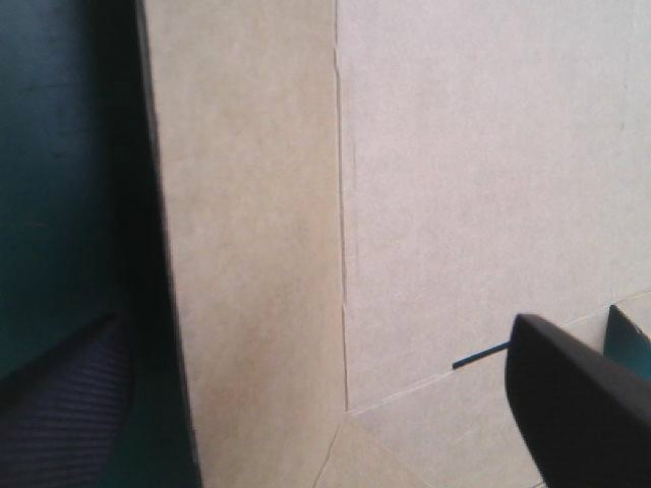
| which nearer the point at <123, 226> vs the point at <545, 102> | The point at <123, 226>. |
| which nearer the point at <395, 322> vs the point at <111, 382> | The point at <111, 382>. |
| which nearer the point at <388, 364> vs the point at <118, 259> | The point at <118, 259>. |
